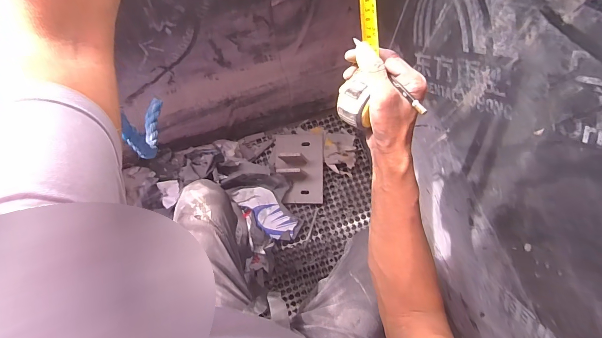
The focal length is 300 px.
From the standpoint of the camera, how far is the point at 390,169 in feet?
1.241

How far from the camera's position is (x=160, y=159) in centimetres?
109.0

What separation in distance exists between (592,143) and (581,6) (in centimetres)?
15.0

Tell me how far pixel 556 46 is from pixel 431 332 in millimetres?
366

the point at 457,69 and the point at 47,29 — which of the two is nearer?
the point at 47,29

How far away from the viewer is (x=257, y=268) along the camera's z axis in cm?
106.1

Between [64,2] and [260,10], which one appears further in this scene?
[260,10]

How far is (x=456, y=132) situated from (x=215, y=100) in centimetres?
69.0

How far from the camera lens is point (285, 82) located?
0.963m

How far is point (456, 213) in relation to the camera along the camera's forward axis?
69.2cm

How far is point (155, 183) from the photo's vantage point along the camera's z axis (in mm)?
1040

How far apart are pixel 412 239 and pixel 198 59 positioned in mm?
743

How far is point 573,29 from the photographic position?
1.081 feet

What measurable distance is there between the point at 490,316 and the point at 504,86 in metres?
0.538

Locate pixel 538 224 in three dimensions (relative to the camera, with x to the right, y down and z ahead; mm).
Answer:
(362, 85, 464)

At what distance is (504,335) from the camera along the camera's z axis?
0.657 meters

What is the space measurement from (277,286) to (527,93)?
90.5 centimetres

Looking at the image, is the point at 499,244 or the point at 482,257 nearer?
the point at 499,244

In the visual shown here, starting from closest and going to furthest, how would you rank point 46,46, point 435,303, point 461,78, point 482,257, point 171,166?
point 46,46
point 435,303
point 461,78
point 482,257
point 171,166

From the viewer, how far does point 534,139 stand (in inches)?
16.73

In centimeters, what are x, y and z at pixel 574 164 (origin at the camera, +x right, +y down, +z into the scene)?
(34.0, -0.5, 37.8)

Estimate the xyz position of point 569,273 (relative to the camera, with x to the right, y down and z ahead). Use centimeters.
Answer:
(38.8, 15.1, 43.8)

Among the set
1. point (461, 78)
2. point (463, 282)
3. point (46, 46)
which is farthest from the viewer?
point (463, 282)
